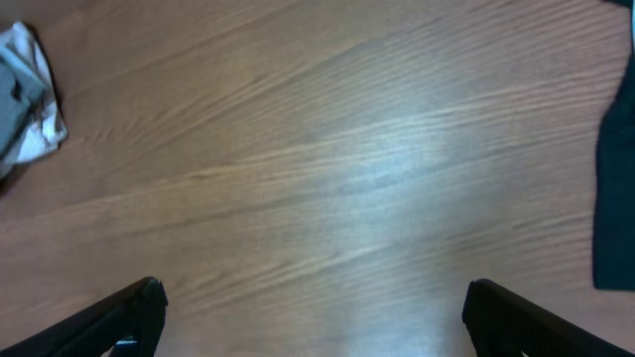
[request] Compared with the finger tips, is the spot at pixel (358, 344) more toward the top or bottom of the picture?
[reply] Bottom.
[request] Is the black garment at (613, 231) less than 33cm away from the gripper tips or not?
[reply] No.
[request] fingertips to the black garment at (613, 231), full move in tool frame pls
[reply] Right 33.2cm, then down 13.2cm, then forward 22.9cm.
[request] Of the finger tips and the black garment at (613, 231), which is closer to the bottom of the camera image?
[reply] The finger tips.
